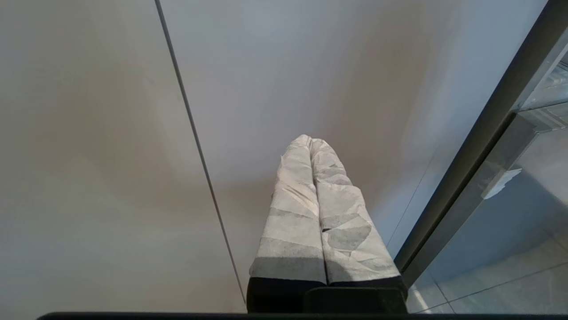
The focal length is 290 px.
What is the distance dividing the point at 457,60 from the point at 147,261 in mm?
683

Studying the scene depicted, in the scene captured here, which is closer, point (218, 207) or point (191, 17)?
point (191, 17)

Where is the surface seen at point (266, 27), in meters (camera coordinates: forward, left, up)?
(0.332, 0.020, 0.155)

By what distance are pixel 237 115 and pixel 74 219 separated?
31.7cm

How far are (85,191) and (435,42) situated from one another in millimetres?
560

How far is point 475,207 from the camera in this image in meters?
0.65

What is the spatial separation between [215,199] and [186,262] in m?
0.22

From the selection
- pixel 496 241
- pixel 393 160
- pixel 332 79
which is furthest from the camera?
pixel 496 241

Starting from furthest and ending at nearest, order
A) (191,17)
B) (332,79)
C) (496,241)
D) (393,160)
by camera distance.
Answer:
(496,241)
(393,160)
(332,79)
(191,17)

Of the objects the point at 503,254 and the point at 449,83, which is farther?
the point at 503,254

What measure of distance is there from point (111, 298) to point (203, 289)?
8.37 inches

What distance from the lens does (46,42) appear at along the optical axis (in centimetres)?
28.2

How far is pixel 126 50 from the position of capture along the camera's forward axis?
12.07 inches

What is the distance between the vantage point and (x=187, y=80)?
1.142ft

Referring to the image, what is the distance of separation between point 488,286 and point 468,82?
91.9cm

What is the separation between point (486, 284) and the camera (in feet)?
3.46

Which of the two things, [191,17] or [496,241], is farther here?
[496,241]

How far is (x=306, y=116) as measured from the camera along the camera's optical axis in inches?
17.43

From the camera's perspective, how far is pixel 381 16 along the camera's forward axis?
1.201ft

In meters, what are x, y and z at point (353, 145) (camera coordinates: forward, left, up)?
(0.521, -0.124, 0.030)

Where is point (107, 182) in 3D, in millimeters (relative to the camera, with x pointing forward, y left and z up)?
(424, 260, -29)

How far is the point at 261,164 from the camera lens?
0.49m

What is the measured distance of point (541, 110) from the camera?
51.1cm
